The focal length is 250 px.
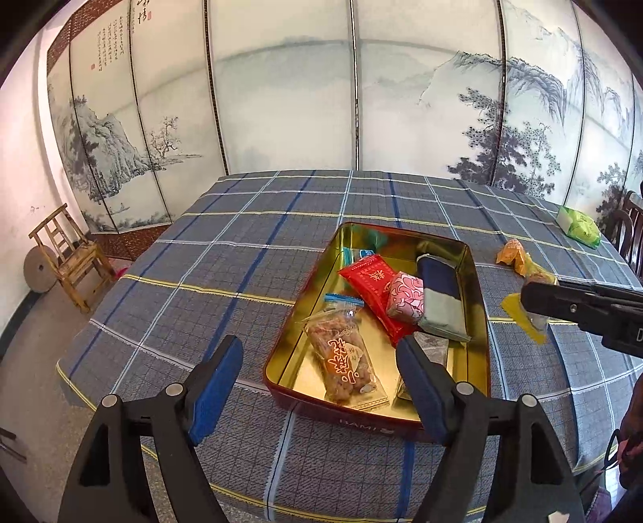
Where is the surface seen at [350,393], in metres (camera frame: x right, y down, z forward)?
(0.025, 0.100, 0.191)

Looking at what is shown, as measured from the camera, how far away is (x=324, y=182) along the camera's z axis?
58.9cm

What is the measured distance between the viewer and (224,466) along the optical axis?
150mm

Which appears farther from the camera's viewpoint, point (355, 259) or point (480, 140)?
point (480, 140)

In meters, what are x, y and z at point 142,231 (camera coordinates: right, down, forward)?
(-1.078, -0.258, 1.206)

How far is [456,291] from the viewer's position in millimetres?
265

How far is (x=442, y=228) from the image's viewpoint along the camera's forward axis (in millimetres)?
403

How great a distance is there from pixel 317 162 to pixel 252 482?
86.1 centimetres

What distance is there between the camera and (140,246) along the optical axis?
1287 mm

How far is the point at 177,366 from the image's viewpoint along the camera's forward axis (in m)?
0.223

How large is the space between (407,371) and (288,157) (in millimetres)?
852

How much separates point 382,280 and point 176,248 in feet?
1.192

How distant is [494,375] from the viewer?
0.194m

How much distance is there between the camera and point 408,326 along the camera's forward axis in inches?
9.33

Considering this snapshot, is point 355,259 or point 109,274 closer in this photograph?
point 355,259

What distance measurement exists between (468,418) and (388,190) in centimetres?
54.5

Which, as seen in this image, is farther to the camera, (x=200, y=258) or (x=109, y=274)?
(x=109, y=274)

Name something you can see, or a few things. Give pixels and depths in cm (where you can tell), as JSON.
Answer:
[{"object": "wooden chair", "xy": [70, 258]}, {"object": "red packet", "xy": [370, 278], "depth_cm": 27.9}, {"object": "green packet", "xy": [581, 225]}, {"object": "orange packet", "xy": [512, 256], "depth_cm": 29.8}]
